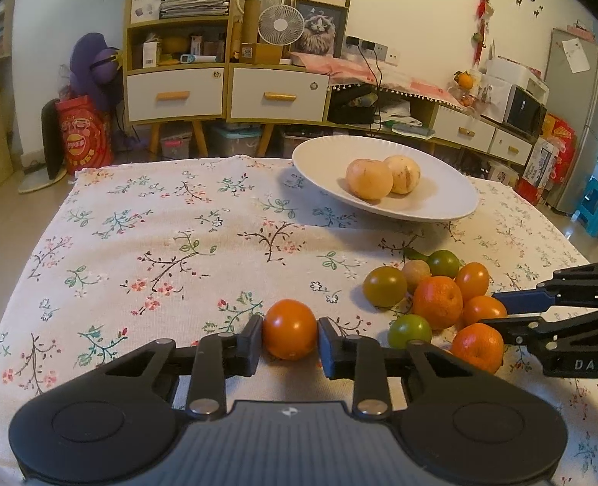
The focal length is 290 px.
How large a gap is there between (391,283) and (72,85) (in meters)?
1.251

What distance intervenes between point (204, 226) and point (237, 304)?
3.13 inches

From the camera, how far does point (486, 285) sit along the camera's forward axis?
0.193 metres

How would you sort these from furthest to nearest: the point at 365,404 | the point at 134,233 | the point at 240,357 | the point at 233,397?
the point at 134,233 > the point at 233,397 > the point at 240,357 > the point at 365,404

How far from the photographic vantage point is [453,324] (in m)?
0.171

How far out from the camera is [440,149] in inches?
54.05

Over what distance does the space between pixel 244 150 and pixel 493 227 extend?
995mm

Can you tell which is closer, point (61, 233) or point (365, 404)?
point (365, 404)

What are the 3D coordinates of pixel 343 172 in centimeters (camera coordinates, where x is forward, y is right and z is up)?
(33.1, 5.3, 8.4)

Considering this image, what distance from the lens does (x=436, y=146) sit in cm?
132.8

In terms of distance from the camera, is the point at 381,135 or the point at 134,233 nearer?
the point at 134,233

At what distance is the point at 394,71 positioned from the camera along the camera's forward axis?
3.563 feet

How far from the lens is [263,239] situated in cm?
22.4

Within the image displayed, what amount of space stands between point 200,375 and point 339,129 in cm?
120.4

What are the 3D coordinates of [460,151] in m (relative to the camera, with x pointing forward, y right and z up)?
(1.409, 0.938, 0.541)

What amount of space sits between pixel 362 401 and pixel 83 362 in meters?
0.151

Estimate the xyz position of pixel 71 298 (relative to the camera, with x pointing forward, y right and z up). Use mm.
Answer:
(146, -155, -36)

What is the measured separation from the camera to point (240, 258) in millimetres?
209

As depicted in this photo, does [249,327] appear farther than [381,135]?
No

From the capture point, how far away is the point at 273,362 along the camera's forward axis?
0.480 ft

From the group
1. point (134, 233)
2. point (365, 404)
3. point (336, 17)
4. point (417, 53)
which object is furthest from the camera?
point (417, 53)

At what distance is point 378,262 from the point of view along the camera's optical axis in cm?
23.3

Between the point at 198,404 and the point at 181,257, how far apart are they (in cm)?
15.5
